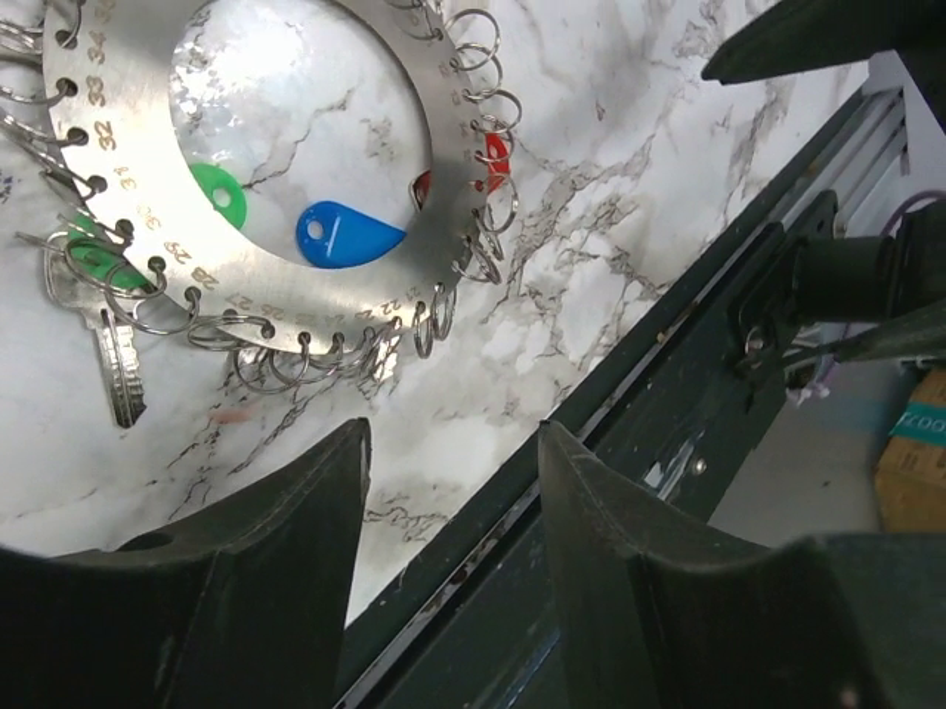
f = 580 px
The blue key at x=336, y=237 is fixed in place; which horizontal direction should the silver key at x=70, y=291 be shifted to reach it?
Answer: Right.
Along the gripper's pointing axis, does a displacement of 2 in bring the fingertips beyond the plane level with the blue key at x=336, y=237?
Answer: Nope.
